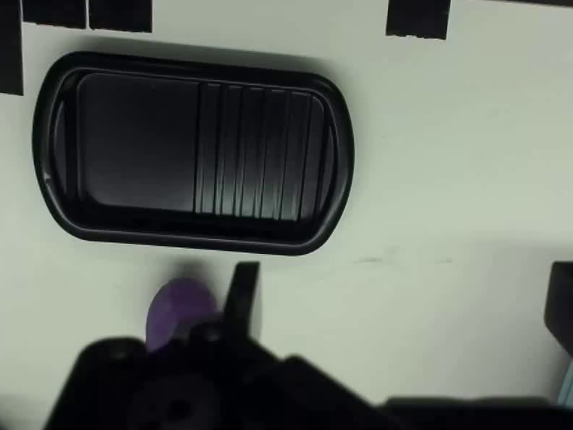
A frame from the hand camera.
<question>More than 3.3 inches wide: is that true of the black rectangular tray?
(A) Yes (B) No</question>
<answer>(A) Yes</answer>
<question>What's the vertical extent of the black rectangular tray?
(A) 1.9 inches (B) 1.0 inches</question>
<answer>(B) 1.0 inches</answer>
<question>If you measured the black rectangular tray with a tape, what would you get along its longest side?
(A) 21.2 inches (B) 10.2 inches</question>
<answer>(B) 10.2 inches</answer>
